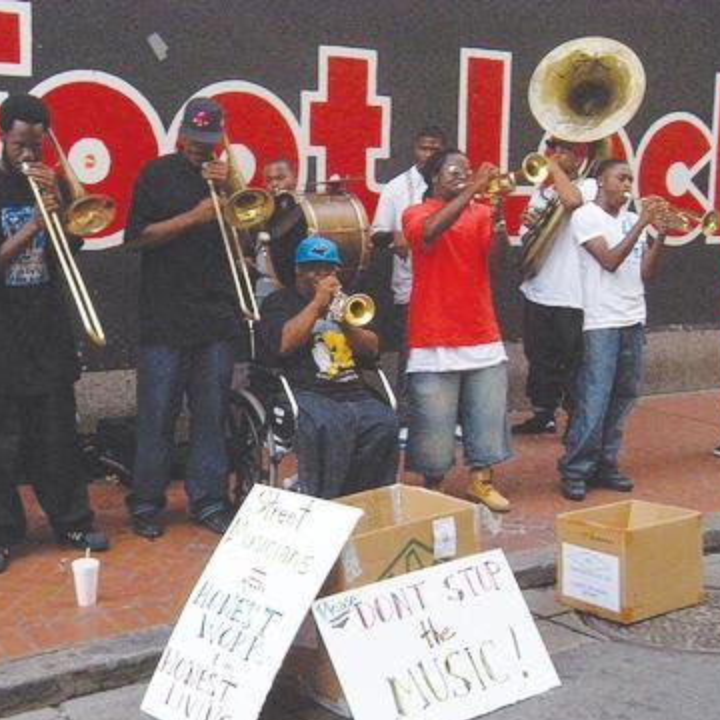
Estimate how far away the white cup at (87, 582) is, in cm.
463.3
